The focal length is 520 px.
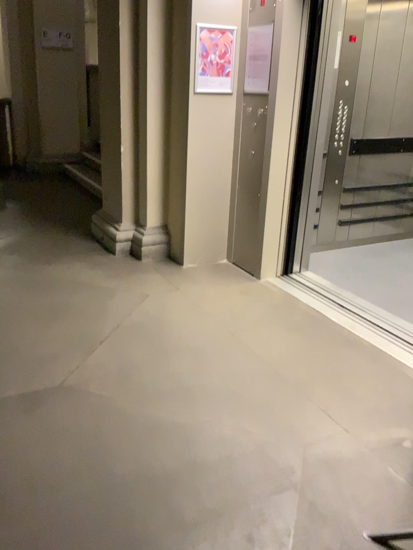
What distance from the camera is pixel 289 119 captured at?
3557mm

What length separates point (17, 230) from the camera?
15.5 feet

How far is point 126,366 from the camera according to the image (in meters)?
2.71

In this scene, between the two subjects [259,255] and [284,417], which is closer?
[284,417]

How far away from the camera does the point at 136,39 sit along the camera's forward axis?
3.88m

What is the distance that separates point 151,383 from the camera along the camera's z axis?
2574mm

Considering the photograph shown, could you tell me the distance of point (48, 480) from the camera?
6.33 feet

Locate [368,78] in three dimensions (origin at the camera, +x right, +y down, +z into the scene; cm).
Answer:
(133, -161, 420)

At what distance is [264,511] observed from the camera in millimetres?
1848

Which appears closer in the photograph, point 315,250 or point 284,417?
point 284,417

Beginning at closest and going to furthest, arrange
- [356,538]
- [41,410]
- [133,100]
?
[356,538] → [41,410] → [133,100]

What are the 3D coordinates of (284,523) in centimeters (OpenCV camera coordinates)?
(27, 85, 180)

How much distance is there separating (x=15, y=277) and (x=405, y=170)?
139 inches

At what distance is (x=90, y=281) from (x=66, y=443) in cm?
177

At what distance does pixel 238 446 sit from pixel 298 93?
96.1 inches

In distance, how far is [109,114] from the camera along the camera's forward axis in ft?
14.3

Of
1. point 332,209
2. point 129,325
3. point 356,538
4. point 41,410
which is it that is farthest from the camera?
point 332,209

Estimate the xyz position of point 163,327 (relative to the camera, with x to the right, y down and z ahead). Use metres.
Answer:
(-0.26, 0.32, 3.15)

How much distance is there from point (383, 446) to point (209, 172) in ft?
8.07

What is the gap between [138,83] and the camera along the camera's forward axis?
3.96 m

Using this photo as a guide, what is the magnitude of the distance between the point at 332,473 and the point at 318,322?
1.35 metres

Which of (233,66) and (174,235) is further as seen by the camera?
(174,235)

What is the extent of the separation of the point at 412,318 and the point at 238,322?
113cm
